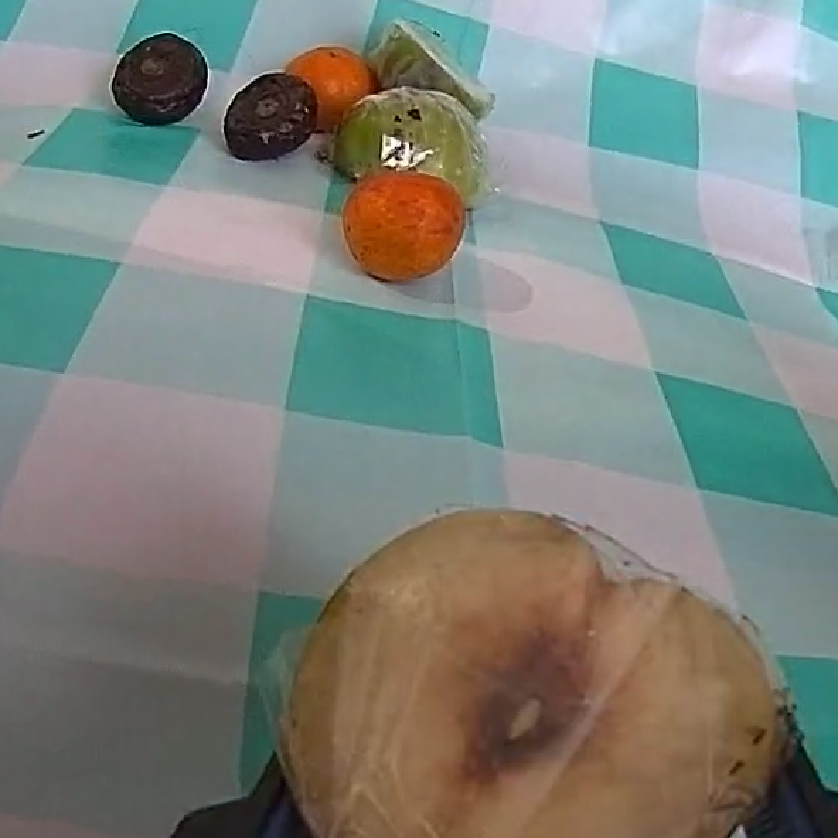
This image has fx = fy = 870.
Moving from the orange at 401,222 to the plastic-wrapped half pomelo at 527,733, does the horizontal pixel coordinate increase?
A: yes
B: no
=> A: yes
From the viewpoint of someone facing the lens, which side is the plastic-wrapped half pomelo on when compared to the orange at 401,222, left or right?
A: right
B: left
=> B: left
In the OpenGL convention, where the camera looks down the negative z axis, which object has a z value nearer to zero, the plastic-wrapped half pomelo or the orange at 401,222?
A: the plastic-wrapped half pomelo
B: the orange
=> A: the plastic-wrapped half pomelo
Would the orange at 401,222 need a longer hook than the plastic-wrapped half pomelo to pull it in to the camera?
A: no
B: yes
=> B: yes
